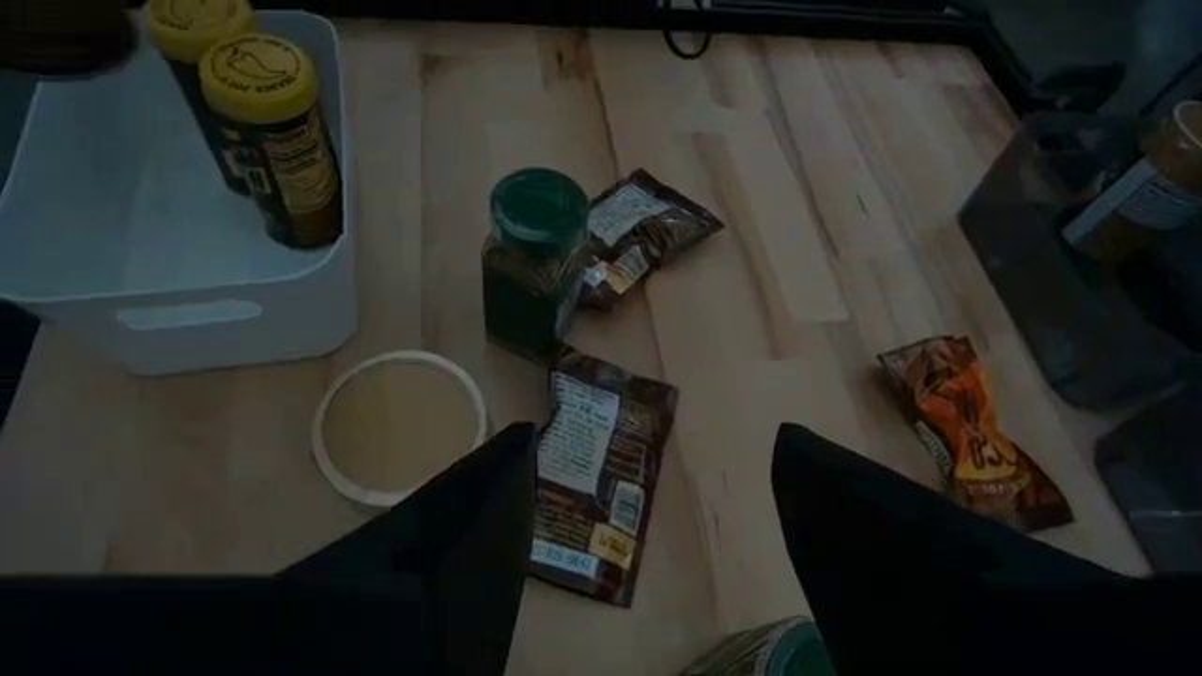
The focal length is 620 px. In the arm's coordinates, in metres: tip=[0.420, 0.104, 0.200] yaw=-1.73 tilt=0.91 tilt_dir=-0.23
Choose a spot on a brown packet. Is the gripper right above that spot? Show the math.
Brown packet: at (603, 438)
Going straight down, the gripper lands at: (583, 612)
Offset right in the picture ~ 0.008 m
Offset up in the picture ~ 0.083 m
Picture right, in the arm's axes = (cos(yaw), sin(yaw)) = (cos(-1.73), sin(-1.73)) = (-0.159, -0.987)
Picture up, in the arm's axes = (-sin(yaw), cos(yaw)) = (0.987, -0.159)
Move = offset right * picture right + offset up * picture up = 0.008 * (-0.159, -0.987) + 0.083 * (0.987, -0.159) = (0.081, -0.021) m
Goal = tip + move = (0.420, 0.104) + (0.081, -0.021) = (0.501, 0.083) m
Distance to move = sqrt(0.081**2 + (-0.021)**2) = 0.084 m
Lined up (within 0.02 m)? 0.084 >= 0.02, so no
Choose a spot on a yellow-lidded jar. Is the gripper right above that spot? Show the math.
Yellow-lidded jar: at (256, 68)
Going straight down, the gripper lands at: (583, 612)
Offset right in the picture ~ -0.166 m
Offset up in the picture ~ 0.213 m
Picture right, in the arm's axes = (cos(yaw), sin(yaw)) = (cos(-1.73), sin(-1.73)) = (-0.159, -0.987)
Picture up, in the arm's axes = (-sin(yaw), cos(yaw)) = (0.987, -0.159)
Move = offset right * picture right + offset up * picture up = -0.166 * (-0.159, -0.987) + 0.213 * (0.987, -0.159) = (0.237, 0.130) m
Goal = tip + move = (0.420, 0.104) + (0.237, 0.130) = (0.657, 0.234) m
Distance to move = sqrt(0.237**2 + 0.130**2) = 0.270 m
Lined up (within 0.02 m)? 0.270 >= 0.02, so no
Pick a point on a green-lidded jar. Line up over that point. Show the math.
Green-lidded jar: at (532, 256)
Going straight down, the gripper lands at: (583, 612)
Offset right in the picture ~ -0.033 m
Offset up in the picture ~ 0.135 m
Picture right, in the arm's axes = (cos(yaw), sin(yaw)) = (cos(-1.73), sin(-1.73)) = (-0.159, -0.987)
Picture up, in the arm's axes = (-sin(yaw), cos(yaw)) = (0.987, -0.159)
Move = offset right * picture right + offset up * picture up = -0.033 * (-0.159, -0.987) + 0.135 * (0.987, -0.159) = (0.138, 0.011) m
Goal = tip + move = (0.420, 0.104) + (0.138, 0.011) = (0.558, 0.115) m
Distance to move = sqrt(0.138**2 + 0.011**2) = 0.138 m
Lined up before moving (within 0.02 m)? 0.138 >= 0.02, so no
